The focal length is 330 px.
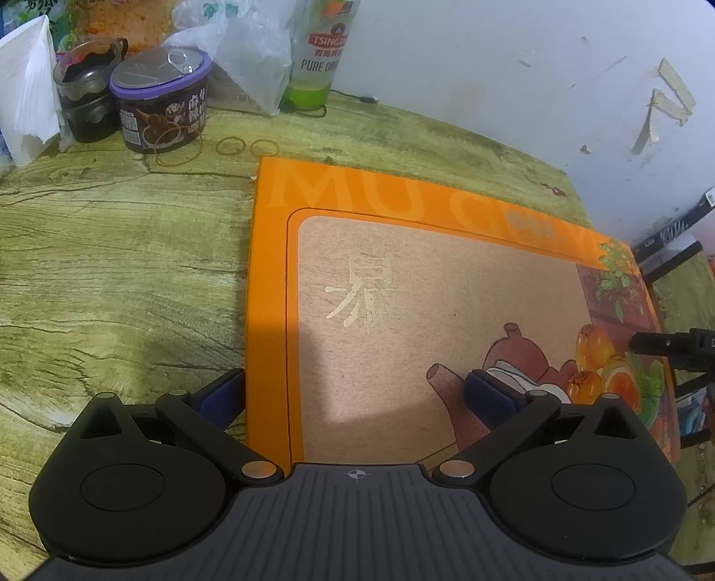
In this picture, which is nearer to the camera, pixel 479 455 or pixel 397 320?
pixel 479 455

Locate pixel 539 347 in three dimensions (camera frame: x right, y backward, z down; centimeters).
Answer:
(10.5, -17.4, 3.1)

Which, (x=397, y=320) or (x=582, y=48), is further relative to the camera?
(x=582, y=48)

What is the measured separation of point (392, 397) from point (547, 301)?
0.125 m

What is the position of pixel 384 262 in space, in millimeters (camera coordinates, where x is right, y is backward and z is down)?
(12, -163, -16)

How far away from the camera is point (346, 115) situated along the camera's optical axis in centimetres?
37.3

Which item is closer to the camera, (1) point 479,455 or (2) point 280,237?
(1) point 479,455

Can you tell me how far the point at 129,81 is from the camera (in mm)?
198

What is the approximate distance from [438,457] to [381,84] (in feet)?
1.409

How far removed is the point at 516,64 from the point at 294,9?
295 mm

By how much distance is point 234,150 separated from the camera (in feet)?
0.967

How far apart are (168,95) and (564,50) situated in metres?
0.480

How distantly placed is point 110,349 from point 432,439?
0.212 m

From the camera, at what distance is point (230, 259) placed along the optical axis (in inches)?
9.58

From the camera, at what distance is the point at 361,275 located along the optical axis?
157 mm

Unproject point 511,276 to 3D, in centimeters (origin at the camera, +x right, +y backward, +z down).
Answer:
(9.1, -18.7, -1.1)

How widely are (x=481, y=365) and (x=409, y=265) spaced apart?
0.204 ft

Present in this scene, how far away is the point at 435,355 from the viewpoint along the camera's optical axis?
0.152 m

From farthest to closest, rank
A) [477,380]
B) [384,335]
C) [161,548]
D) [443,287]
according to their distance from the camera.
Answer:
[443,287], [384,335], [477,380], [161,548]

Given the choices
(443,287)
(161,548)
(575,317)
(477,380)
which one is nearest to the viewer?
(161,548)

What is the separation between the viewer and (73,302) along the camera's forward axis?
0.607 ft

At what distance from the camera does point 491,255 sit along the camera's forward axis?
0.188 meters

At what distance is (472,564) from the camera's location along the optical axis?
0.117ft
